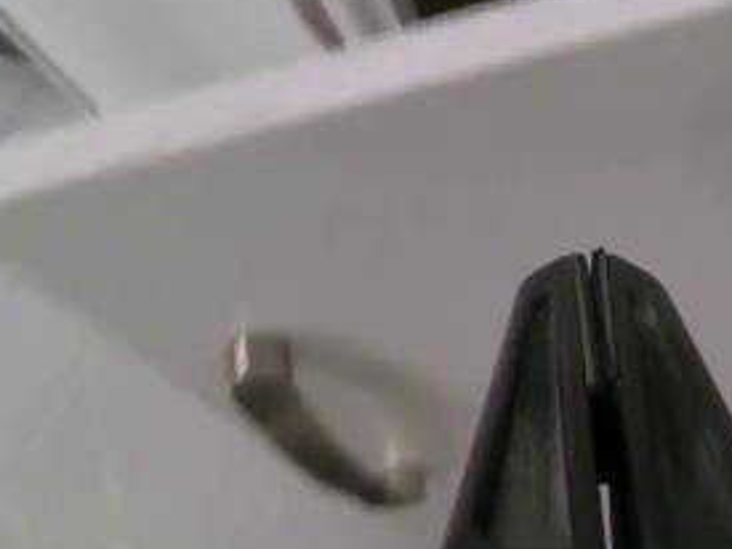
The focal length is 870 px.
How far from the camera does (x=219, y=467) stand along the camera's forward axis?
996 mm

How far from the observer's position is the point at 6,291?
125.3 cm

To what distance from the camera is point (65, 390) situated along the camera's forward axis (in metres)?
1.130

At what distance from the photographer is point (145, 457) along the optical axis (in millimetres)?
1039

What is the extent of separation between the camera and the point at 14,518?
105.8 cm

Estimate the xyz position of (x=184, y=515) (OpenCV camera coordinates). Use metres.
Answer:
(-0.191, 0.262, 0.981)

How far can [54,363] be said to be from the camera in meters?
1.159

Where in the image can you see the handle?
(307, 438)

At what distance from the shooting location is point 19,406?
45.03 inches

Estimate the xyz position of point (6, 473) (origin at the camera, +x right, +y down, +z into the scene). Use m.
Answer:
(-0.411, 0.234, 1.096)

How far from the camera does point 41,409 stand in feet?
3.704
